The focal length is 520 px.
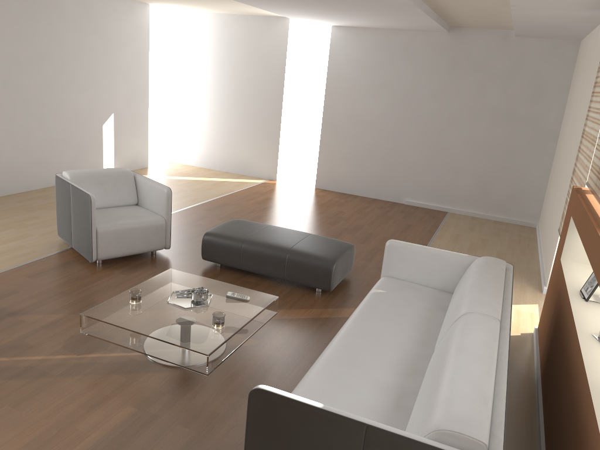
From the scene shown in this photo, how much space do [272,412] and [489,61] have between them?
6.54m

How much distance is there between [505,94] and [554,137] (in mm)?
881

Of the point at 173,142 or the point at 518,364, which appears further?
the point at 173,142

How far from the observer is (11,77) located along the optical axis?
6.20 metres

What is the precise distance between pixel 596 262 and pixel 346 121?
6.01m

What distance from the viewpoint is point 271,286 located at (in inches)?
178

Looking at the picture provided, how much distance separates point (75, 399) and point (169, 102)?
7240 mm

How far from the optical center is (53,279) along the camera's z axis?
4.24m

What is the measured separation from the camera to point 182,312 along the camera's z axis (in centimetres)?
325

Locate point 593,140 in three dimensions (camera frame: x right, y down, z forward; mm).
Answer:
(2134, -611, 3774)

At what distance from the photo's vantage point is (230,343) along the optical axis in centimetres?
303

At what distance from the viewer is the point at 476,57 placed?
23.5 ft

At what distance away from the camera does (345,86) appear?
796 centimetres

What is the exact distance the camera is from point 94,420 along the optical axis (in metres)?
2.66

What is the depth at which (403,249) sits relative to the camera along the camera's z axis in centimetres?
387

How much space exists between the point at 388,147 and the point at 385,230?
1.91 meters

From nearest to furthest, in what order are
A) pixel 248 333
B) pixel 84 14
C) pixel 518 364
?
pixel 248 333
pixel 518 364
pixel 84 14

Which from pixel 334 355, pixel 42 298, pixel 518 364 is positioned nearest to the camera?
pixel 334 355

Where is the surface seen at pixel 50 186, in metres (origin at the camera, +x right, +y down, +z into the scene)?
(-3.38, -0.53, 7.03)

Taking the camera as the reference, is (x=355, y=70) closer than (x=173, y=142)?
Yes

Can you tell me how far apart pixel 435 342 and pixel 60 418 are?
2068mm

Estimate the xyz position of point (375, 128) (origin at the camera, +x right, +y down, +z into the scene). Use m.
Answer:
(1.15, -1.47, 7.93)
